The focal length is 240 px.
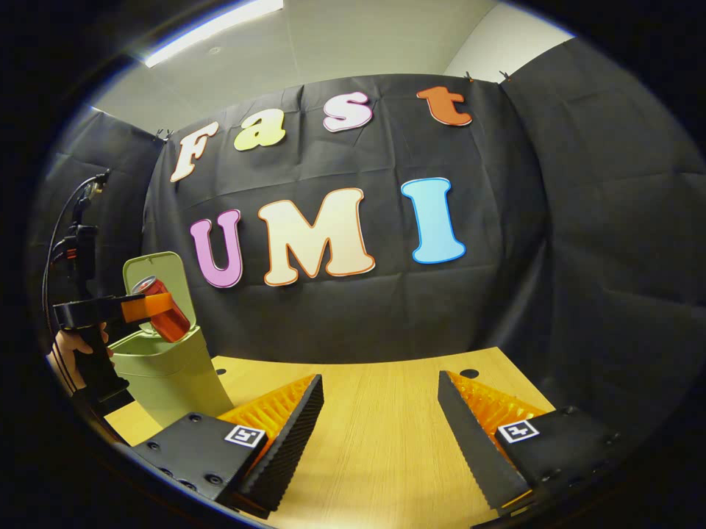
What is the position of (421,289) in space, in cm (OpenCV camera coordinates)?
(22.3, 9.1, 73.8)

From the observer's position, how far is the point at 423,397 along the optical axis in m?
0.50

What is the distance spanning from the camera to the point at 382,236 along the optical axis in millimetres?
754

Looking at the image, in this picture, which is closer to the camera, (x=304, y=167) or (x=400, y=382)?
(x=400, y=382)

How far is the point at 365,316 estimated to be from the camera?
0.77 meters

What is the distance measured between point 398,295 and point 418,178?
1.506ft

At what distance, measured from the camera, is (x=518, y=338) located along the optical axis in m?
0.70

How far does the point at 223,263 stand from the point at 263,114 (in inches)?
29.59

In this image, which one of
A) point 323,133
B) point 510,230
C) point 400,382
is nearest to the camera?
point 400,382

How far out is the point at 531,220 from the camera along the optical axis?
2.214 ft

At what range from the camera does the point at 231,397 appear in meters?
0.54

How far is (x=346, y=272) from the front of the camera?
77.0 centimetres

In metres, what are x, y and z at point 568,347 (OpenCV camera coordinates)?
(0.807, 0.360, 0.552)

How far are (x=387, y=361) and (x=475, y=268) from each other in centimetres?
48.1

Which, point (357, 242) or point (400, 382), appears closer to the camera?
point (400, 382)

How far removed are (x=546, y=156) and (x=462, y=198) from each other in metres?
0.46

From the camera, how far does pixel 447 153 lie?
0.72m

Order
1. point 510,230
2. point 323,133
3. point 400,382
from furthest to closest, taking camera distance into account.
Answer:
point 323,133, point 510,230, point 400,382

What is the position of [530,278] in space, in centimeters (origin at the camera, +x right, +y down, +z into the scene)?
(66.2, 5.7, 69.8)

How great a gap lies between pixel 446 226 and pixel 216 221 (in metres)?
0.86

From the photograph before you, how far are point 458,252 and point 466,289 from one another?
0.482ft

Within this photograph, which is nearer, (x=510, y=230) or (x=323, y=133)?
(x=510, y=230)

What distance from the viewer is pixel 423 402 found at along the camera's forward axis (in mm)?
481
